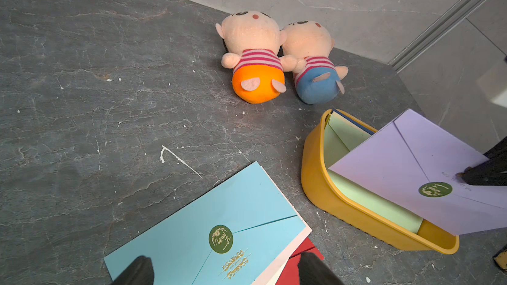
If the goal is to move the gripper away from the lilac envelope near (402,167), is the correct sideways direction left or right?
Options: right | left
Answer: left
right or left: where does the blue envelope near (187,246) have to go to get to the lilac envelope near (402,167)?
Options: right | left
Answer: right
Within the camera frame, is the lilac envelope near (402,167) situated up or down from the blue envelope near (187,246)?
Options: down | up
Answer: up
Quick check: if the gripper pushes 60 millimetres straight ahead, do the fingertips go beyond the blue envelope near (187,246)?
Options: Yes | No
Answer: No
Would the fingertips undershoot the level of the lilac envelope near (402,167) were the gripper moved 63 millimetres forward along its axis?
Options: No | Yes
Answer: Yes
